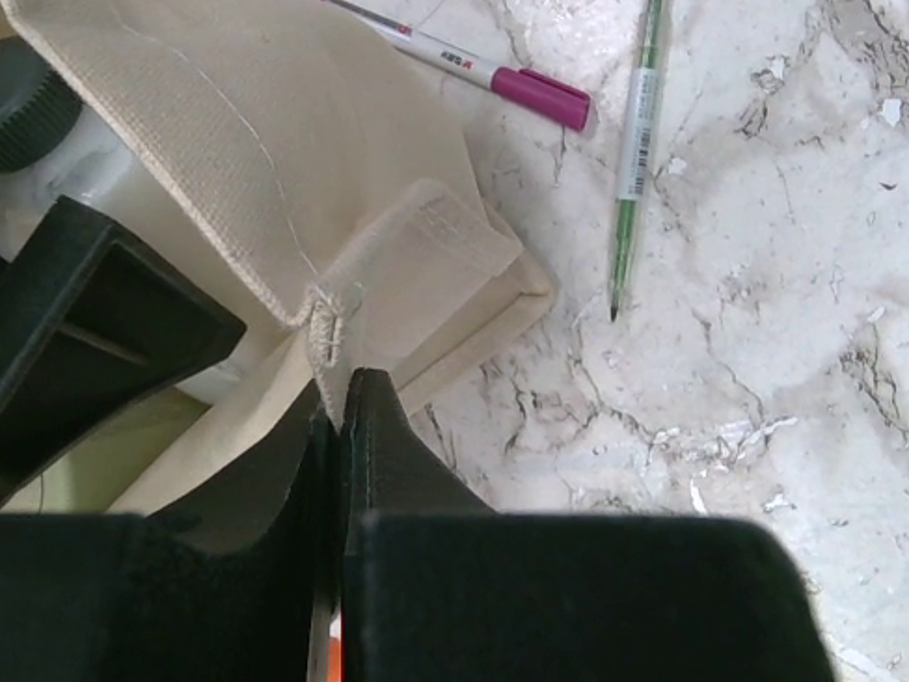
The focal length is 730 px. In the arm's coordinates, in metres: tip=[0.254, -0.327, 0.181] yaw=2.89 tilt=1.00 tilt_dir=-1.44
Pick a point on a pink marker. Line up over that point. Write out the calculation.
Pink marker: pixel (546, 95)
Spot straight below the gripper: (573, 347)
Gap right in the picture ~ -0.006 m
Gap up in the picture ~ 0.099 m
Picture right, in the arm's axes = (cos(yaw), sin(yaw)) = (cos(2.89), sin(2.89)) = (-0.969, 0.249)
Picture up, in the arm's axes = (-sin(yaw), cos(yaw)) = (-0.249, -0.969)
Move = gap right * picture right + gap up * picture up = -0.006 * (-0.969, 0.249) + 0.099 * (-0.249, -0.969) = (-0.019, -0.097) m
New position = tip + move = (0.254, -0.327) + (-0.019, -0.097) = (0.235, -0.424) m
Distance to move = sqrt((-0.019)**2 + (-0.097)**2) = 0.099 m
Lined up to begin with (within 0.02 m)? 0.099 >= 0.02, so no
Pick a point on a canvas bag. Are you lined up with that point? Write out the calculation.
Canvas bag: pixel (313, 166)
Spot straight below the gripper: (573, 347)
Gap right in the picture ~ -0.011 m
Gap up in the picture ~ 0.047 m
Picture right, in the arm's axes = (cos(yaw), sin(yaw)) = (cos(2.89), sin(2.89)) = (-0.969, 0.249)
Picture up, in the arm's axes = (-sin(yaw), cos(yaw)) = (-0.249, -0.969)
Move = gap right * picture right + gap up * picture up = -0.011 * (-0.969, 0.249) + 0.047 * (-0.249, -0.969) = (-0.001, -0.048) m
New position = tip + move = (0.254, -0.327) + (-0.001, -0.048) = (0.253, -0.375) m
Distance to move = sqrt((-0.001)**2 + (-0.048)**2) = 0.048 m
Lined up (within 0.02 m)? 0.048 >= 0.02, so no
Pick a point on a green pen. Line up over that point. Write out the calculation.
Green pen: pixel (645, 81)
Spot straight below the gripper: (573, 347)
Gap right in the picture ~ 0.031 m
Gap up in the picture ~ 0.099 m
Picture right, in the arm's axes = (cos(yaw), sin(yaw)) = (cos(2.89), sin(2.89)) = (-0.969, 0.249)
Picture up, in the arm's axes = (-sin(yaw), cos(yaw)) = (-0.249, -0.969)
Move = gap right * picture right + gap up * picture up = 0.031 * (-0.969, 0.249) + 0.099 * (-0.249, -0.969) = (-0.055, -0.088) m
New position = tip + move = (0.254, -0.327) + (-0.055, -0.088) = (0.199, -0.415) m
Distance to move = sqrt((-0.055)**2 + (-0.088)**2) = 0.104 m
Lined up to begin with (within 0.02 m)? 0.104 >= 0.02, so no
